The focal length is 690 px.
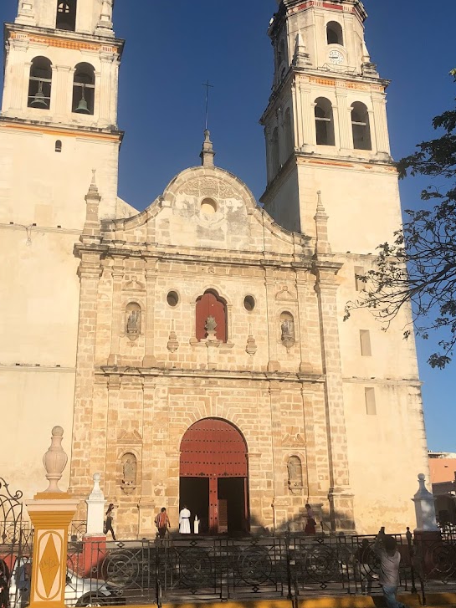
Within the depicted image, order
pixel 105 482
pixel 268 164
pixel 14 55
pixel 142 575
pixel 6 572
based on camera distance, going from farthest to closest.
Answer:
pixel 268 164 → pixel 14 55 → pixel 105 482 → pixel 142 575 → pixel 6 572

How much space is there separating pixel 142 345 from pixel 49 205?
5195mm

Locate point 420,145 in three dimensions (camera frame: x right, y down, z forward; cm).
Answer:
(296, -244, 1067)

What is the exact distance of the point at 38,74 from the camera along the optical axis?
75.7 ft

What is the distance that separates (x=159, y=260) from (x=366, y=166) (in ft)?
27.9

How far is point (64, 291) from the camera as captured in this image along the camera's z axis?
19760mm

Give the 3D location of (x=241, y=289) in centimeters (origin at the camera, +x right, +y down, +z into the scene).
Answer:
(40, -45, 2127)

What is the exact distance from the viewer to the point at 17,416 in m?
18.2

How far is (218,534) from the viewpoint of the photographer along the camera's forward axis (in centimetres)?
1908

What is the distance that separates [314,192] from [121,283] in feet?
24.8

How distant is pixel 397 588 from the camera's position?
32.0 ft

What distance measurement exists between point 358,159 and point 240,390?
945cm

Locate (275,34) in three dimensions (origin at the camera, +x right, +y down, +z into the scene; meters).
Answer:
(1.95, -11.01, 27.93)

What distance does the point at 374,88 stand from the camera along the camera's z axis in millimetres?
25415

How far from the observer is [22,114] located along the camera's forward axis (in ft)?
71.2

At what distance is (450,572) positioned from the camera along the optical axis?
42.4 feet

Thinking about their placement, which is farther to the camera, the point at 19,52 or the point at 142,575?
the point at 19,52

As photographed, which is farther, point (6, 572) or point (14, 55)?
point (14, 55)

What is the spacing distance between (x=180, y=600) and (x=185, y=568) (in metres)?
1.76

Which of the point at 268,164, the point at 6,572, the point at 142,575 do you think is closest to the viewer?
the point at 6,572

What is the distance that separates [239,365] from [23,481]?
22.2 feet

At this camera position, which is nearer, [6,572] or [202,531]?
[6,572]

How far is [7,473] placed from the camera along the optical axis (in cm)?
1769
